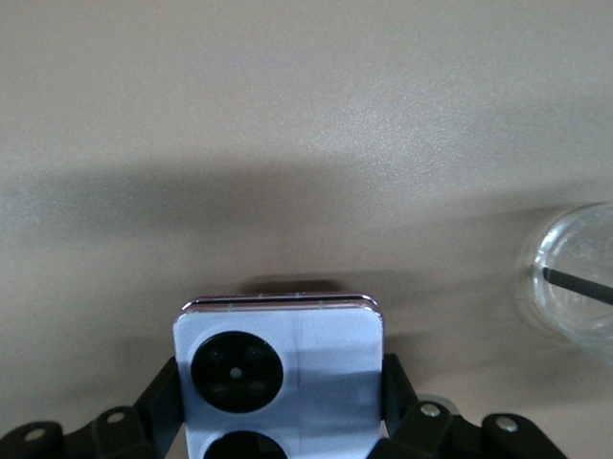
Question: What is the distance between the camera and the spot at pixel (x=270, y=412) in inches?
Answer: 5.4 inches

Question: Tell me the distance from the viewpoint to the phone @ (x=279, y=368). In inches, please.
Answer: 5.2 inches

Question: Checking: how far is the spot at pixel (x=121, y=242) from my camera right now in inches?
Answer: 6.2 inches

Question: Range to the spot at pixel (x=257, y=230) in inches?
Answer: 6.2 inches

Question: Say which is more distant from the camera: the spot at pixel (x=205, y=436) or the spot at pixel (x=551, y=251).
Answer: The spot at pixel (x=551, y=251)

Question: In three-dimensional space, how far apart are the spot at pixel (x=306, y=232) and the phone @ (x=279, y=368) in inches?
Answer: 2.2 inches

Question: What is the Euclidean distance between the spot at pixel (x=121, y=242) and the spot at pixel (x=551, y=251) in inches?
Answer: 7.3 inches

